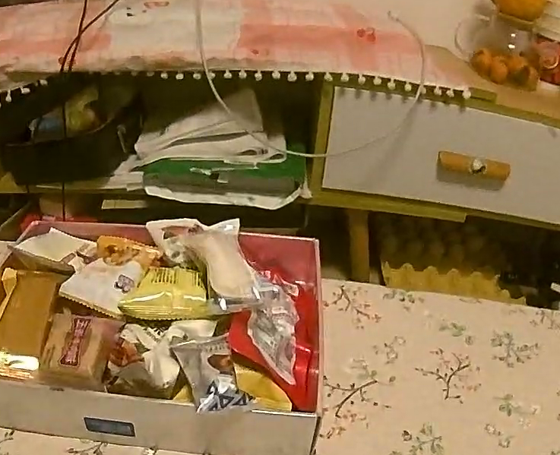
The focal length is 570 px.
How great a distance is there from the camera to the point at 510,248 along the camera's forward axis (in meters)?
1.096

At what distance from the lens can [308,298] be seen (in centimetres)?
45.2

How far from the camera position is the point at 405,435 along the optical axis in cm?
34.9

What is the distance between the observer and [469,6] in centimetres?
98.4

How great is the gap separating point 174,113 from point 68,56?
22.7 centimetres

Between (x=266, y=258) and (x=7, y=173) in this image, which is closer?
(x=266, y=258)

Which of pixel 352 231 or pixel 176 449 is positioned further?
pixel 352 231

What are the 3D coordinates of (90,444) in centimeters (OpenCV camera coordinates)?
(-11.7, 13.2, 31.6)

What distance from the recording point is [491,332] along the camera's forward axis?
456 mm

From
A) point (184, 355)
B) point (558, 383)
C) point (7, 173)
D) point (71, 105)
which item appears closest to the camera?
point (184, 355)

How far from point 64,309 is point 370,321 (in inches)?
9.36

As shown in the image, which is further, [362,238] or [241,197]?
[362,238]

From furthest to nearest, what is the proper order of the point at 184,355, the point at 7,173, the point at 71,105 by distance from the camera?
the point at 7,173, the point at 71,105, the point at 184,355

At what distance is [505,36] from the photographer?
0.923m

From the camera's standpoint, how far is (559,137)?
31.76 inches

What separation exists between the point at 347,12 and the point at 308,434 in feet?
2.479

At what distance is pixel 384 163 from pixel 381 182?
33mm

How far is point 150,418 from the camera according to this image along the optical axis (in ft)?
0.999

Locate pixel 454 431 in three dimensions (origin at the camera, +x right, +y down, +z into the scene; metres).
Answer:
(0.122, 0.134, 0.356)

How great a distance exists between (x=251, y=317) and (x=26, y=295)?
0.151m

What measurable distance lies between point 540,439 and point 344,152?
49.8 centimetres

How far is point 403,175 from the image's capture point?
2.816 ft

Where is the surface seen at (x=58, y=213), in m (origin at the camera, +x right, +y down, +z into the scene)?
(-0.378, -0.033, 0.922)
